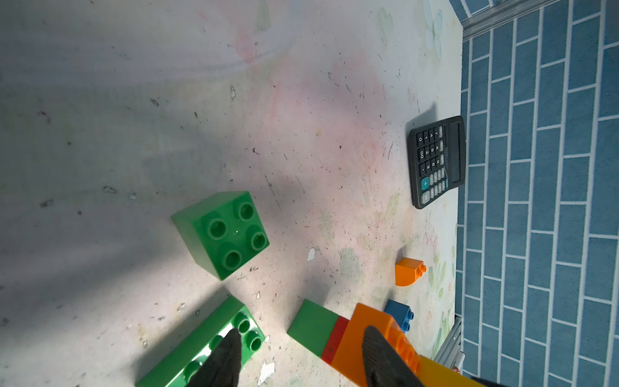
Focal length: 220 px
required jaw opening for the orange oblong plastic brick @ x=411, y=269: 4.1 centimetres
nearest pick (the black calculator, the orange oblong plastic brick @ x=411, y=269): the orange oblong plastic brick
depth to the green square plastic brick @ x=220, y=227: 10.2 centimetres
